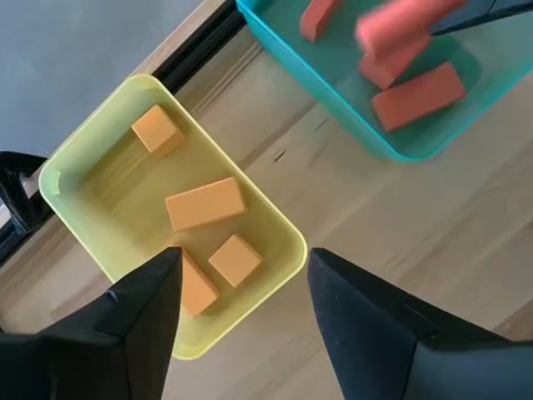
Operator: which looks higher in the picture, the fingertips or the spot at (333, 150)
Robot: the spot at (333, 150)
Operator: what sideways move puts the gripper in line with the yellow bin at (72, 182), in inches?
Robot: 5.5 inches to the left
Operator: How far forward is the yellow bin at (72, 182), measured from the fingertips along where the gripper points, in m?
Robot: around 0.208 meters
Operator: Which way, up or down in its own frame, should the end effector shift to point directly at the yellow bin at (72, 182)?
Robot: down
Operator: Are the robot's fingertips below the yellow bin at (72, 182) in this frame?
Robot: yes
